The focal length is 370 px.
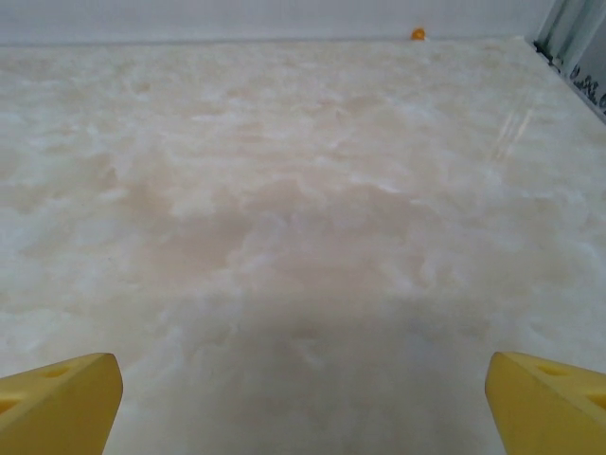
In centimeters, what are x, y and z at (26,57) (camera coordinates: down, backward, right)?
(-16.7, -35.3, -26.4)

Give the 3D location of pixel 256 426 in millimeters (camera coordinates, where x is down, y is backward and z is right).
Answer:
(79, -151, -19)

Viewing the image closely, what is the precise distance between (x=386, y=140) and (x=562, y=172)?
0.120m

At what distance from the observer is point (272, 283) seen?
194 mm

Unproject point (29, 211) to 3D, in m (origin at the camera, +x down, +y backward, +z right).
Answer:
(-0.012, -0.226, -0.168)

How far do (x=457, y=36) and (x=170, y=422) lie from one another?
1.517ft

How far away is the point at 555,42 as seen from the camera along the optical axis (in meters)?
0.403

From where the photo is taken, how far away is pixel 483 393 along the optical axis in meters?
0.159

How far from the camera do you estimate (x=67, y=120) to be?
0.287 m

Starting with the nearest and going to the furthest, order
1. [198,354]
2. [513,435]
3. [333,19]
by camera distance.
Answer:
1. [513,435]
2. [198,354]
3. [333,19]

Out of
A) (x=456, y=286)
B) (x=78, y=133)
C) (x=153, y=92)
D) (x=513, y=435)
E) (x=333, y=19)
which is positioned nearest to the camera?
(x=513, y=435)

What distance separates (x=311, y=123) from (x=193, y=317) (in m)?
0.172

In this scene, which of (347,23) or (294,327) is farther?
(347,23)

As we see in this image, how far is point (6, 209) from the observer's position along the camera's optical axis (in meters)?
0.227

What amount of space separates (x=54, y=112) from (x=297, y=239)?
235 millimetres

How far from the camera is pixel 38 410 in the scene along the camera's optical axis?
0.217 ft

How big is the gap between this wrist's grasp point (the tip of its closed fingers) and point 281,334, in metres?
0.085

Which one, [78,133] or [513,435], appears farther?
[78,133]

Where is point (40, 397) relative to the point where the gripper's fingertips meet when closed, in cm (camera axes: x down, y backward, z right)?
(-0.5, 2.5, -4.9)

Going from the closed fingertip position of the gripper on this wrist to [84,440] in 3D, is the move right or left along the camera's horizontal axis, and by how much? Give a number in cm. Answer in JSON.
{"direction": "left", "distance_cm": 4.8}

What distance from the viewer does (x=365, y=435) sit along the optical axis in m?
0.148

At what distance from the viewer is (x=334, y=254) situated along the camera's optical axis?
0.676ft

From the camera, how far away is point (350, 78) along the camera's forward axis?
1.079 ft

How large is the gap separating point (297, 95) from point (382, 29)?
0.177m

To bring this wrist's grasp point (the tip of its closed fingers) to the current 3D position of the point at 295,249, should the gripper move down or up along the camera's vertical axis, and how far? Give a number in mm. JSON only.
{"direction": "up", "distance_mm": 25}

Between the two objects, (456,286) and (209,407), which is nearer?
(209,407)

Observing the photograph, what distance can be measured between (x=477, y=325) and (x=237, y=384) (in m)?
0.116
